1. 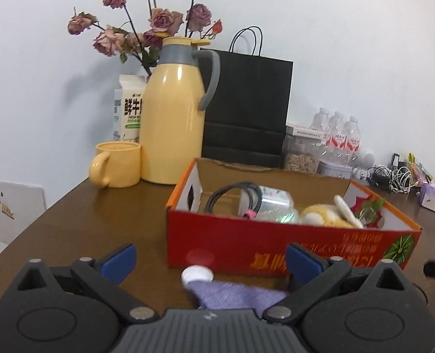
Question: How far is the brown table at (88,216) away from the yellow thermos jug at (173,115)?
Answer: approx. 248 mm

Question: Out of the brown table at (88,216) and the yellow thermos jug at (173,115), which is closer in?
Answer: the brown table

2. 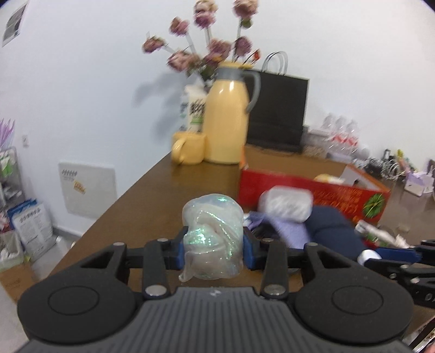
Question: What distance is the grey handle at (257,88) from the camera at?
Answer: approx. 533 mm

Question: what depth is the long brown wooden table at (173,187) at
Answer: approx. 421 mm

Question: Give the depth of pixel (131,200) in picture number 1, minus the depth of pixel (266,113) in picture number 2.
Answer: -310 mm

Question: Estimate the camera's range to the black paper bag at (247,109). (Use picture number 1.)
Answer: approx. 598 mm

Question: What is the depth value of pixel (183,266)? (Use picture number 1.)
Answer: approx. 231 mm

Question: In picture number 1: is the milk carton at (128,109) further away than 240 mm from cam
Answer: yes

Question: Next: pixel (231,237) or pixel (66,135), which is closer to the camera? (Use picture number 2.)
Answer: pixel (231,237)

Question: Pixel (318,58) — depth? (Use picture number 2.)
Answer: approx. 687 mm

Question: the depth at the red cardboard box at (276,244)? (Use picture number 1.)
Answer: approx. 218 mm

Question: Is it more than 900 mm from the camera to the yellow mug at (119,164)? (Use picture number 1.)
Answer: no

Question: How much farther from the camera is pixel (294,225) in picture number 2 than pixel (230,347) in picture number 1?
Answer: 214 mm

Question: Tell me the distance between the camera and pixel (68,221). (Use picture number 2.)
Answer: approx. 1081 mm

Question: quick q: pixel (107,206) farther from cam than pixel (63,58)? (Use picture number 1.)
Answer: no

